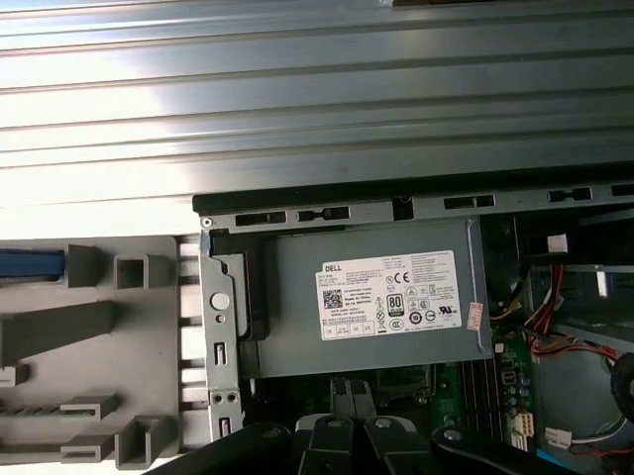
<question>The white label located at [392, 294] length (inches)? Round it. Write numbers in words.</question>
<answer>three inches</answer>
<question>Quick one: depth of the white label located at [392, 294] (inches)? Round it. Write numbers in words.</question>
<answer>nine inches</answer>
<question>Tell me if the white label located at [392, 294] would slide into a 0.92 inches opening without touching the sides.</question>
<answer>nope</answer>
